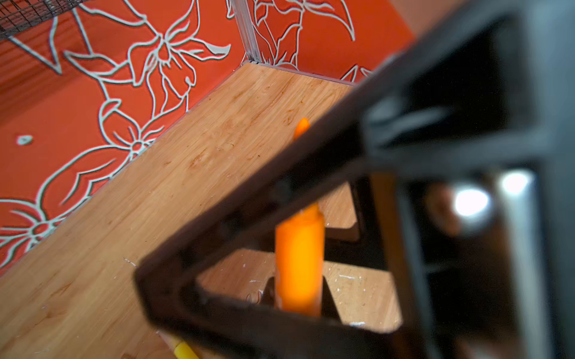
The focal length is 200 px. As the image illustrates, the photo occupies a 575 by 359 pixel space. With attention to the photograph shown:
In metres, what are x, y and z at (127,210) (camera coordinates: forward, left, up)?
(0.406, 0.334, -0.072)

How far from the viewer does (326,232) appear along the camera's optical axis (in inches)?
3.64

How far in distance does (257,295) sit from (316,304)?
255 millimetres

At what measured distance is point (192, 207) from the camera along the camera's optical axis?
1.266 feet

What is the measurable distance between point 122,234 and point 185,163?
0.552 feet

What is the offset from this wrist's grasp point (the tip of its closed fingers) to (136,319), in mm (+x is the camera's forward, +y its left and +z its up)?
(202, 229, -150)

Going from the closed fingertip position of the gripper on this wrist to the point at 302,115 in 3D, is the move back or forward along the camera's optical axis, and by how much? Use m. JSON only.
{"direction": "forward", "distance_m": 0.391}

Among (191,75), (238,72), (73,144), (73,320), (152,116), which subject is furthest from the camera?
(238,72)

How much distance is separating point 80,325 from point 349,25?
0.748 metres

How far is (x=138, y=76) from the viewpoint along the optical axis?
1.537 feet

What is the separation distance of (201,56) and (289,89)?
272 mm

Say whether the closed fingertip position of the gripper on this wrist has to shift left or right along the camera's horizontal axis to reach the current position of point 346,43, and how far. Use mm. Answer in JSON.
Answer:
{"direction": "right", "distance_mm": 144}

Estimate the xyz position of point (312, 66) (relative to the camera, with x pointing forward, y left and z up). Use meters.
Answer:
(0.640, -0.065, 0.316)

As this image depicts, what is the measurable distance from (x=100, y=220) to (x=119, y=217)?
0.042 meters

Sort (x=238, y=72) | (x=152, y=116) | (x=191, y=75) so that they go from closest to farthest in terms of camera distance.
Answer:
1. (x=152, y=116)
2. (x=191, y=75)
3. (x=238, y=72)

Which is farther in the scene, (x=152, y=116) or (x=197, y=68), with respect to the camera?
(x=197, y=68)

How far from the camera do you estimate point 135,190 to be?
43.2 cm

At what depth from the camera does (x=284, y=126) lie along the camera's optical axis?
1.553ft

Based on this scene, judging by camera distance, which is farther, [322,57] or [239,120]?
[322,57]

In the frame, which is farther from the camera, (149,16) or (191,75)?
(191,75)

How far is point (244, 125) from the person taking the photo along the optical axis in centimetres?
49.5

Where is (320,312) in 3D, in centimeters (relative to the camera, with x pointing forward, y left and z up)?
(7.5, -1.1, -4.9)

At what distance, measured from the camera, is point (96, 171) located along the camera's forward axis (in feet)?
1.515

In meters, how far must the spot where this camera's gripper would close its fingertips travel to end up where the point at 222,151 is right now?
0.406

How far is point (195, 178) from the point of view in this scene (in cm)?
42.5

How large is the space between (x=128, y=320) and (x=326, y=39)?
2.270ft

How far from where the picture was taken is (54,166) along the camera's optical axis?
40.3 centimetres
